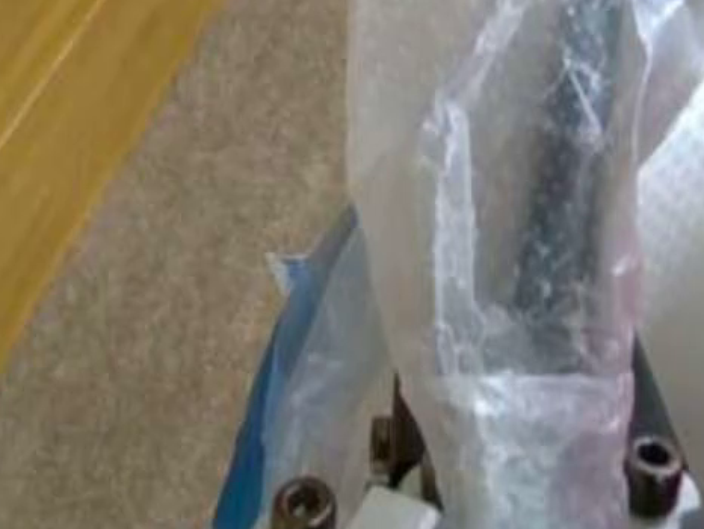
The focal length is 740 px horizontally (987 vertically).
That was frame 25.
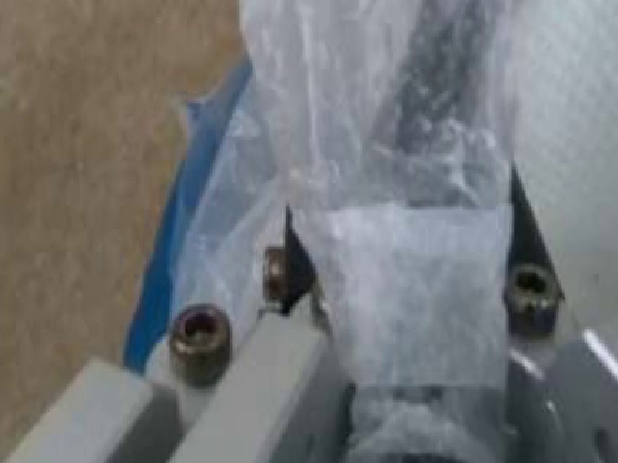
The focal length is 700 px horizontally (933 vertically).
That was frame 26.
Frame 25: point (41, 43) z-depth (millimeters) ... 403
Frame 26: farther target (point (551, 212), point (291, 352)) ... point (551, 212)
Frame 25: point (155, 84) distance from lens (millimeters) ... 490
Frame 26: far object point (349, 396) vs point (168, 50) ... point (168, 50)
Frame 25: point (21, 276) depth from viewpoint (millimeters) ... 427
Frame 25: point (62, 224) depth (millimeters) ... 446
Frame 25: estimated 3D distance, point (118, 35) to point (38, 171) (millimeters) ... 77
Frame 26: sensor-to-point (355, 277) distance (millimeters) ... 95
